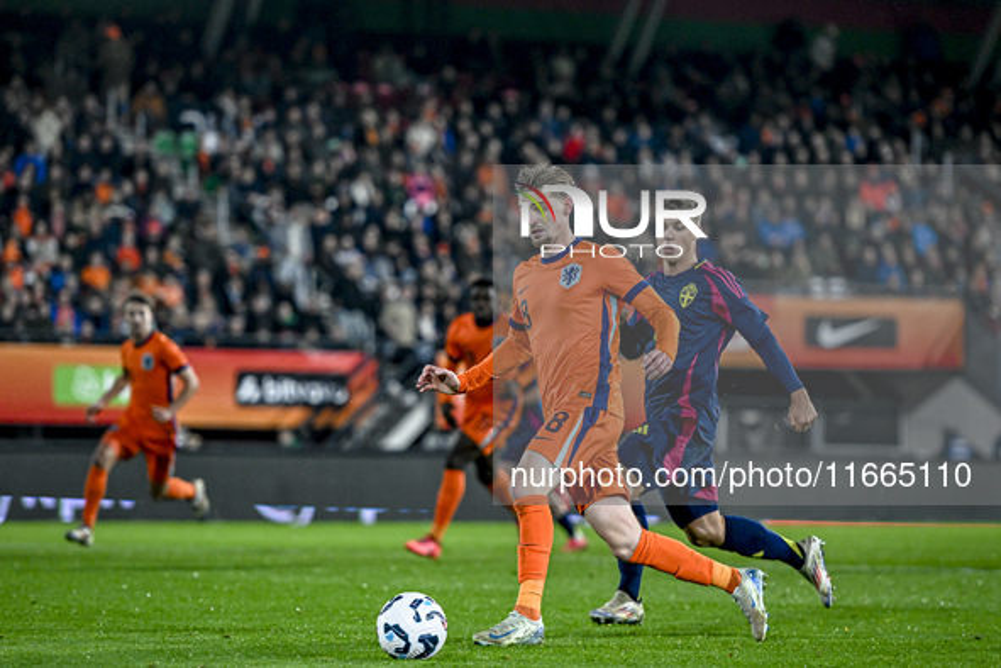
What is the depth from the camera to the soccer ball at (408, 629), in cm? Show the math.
Edges: (376, 625), (447, 625)
Physical size parallel to the image plane ≈ 31.0 cm
Size in the image = 447 - 376 = 71 px
Focal length ≈ 2890 px
Distance from the camera = focal length × physical size / size in the image = 2890 × 31.0 / 71 = 1261.8 cm
